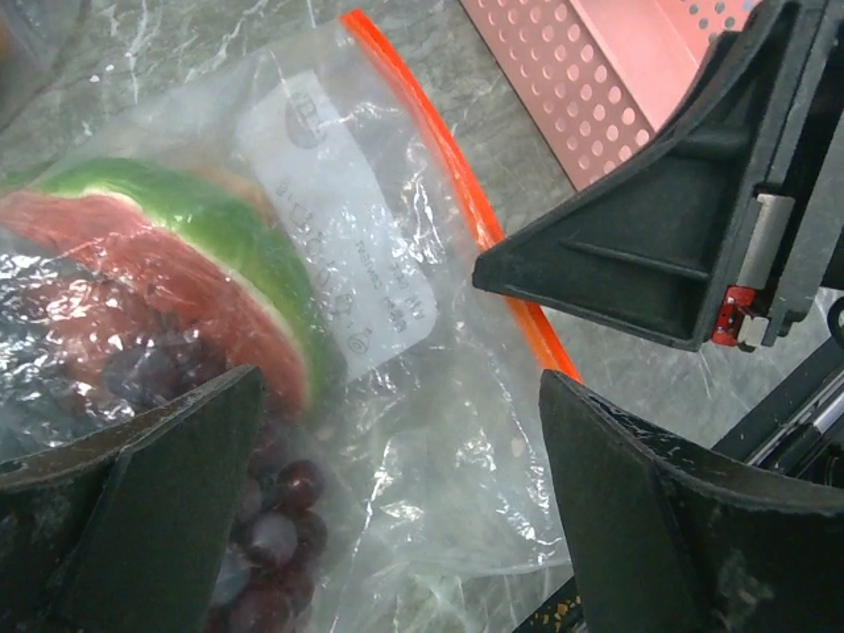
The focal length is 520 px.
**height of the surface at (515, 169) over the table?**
Approx. 0.0 cm.

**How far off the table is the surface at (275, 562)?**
Approx. 5.7 cm.

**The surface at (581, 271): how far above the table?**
Approx. 12.5 cm.

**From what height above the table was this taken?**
Approx. 26.5 cm.

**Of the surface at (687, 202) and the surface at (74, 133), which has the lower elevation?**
The surface at (74, 133).

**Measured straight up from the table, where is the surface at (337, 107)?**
Approx. 6.7 cm.

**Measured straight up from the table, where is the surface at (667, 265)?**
Approx. 14.6 cm.

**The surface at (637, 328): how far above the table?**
Approx. 13.3 cm.

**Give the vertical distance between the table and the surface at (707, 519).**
Approx. 20.8 cm.

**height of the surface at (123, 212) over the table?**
Approx. 7.2 cm.

